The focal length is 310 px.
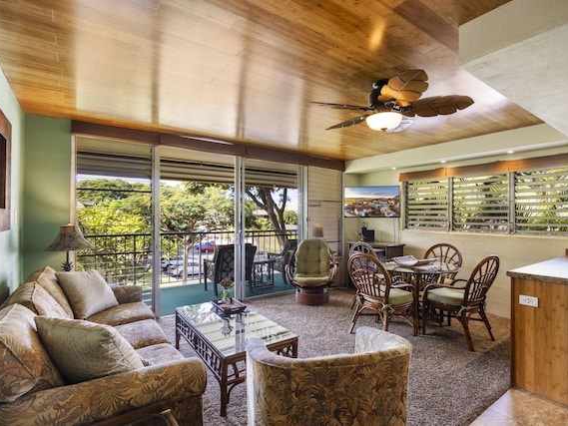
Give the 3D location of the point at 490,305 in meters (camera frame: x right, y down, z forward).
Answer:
(2.98, 1.34, 4.36)

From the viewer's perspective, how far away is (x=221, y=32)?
1.84m

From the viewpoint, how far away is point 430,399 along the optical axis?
225 cm

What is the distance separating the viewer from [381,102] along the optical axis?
234cm

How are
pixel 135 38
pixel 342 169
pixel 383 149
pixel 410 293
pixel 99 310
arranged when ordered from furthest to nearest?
pixel 342 169, pixel 383 149, pixel 410 293, pixel 99 310, pixel 135 38

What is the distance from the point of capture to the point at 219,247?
5130mm

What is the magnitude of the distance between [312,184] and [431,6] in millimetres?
4193

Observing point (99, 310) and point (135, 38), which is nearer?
point (135, 38)

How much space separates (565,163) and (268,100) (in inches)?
146

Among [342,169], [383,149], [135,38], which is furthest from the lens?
[342,169]

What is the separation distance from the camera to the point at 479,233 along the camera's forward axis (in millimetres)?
4533

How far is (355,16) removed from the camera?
65.8 inches

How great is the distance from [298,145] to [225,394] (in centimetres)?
363

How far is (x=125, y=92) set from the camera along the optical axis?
2791mm

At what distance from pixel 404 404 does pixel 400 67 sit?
6.97 ft

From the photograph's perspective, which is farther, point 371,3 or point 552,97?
point 552,97

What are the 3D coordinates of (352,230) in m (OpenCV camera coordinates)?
(1.42, 0.37, 6.30)

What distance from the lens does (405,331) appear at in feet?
11.9

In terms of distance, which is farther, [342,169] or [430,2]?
[342,169]

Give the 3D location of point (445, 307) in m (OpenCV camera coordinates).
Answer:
(1.76, 1.03, 3.30)

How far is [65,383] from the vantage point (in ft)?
4.58

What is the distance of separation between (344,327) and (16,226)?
3.63 m

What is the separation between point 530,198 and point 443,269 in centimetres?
176
